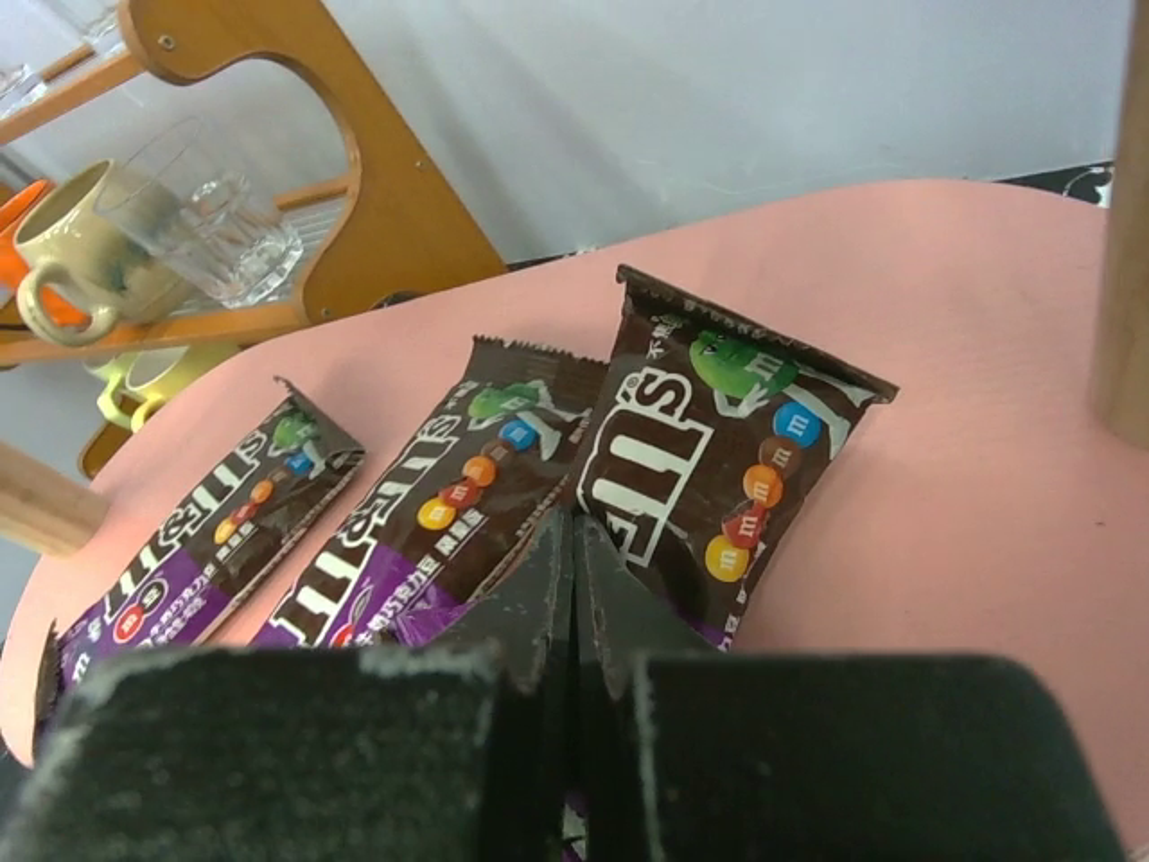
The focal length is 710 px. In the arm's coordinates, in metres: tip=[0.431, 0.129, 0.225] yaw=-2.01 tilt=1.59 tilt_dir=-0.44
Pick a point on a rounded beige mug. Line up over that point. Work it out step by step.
Rounded beige mug: at (78, 252)
Where the gripper would land: (573, 530)
Error right in the image ≈ -0.336 m
Error up in the image ≈ 0.290 m
Image right, in the arm's axes = (cos(yaw), sin(yaw)) = (cos(-2.01), sin(-2.01)) = (-0.425, -0.905)
Image up, in the arm's axes = (-sin(yaw), cos(yaw)) = (0.905, -0.425)
Move = error right * image right + error up * image up = -0.336 * (-0.425, -0.905) + 0.290 * (0.905, -0.425) = (0.405, 0.181) m
Goal = tip + move = (0.431, 0.129) + (0.405, 0.181) = (0.836, 0.310) m
Length of the move = sqrt(0.405^2 + 0.181^2) = 0.444 m
Lined up already (within 0.02 m)? 0.444 >= 0.02, so no
